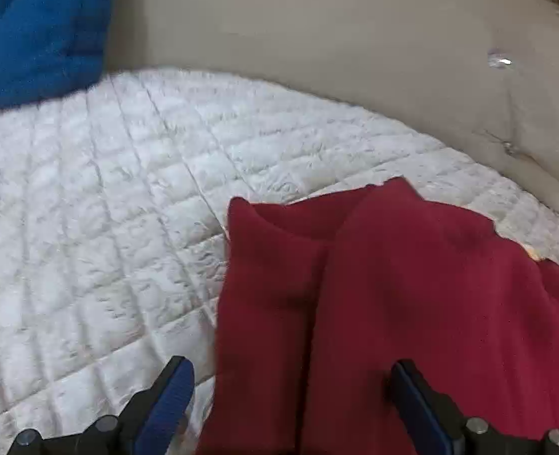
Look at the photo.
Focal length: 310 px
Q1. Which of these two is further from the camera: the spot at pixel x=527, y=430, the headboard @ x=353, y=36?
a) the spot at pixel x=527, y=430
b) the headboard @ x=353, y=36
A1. b) the headboard @ x=353, y=36

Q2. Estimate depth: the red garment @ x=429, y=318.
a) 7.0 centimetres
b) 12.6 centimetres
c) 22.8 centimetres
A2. b) 12.6 centimetres

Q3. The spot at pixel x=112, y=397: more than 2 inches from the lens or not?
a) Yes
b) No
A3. a) Yes

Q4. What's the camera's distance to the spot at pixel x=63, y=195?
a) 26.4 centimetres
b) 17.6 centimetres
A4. b) 17.6 centimetres

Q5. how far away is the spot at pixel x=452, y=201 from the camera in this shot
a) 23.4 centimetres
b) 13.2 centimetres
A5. a) 23.4 centimetres

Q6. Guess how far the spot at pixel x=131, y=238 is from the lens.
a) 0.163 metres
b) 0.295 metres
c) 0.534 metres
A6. a) 0.163 metres

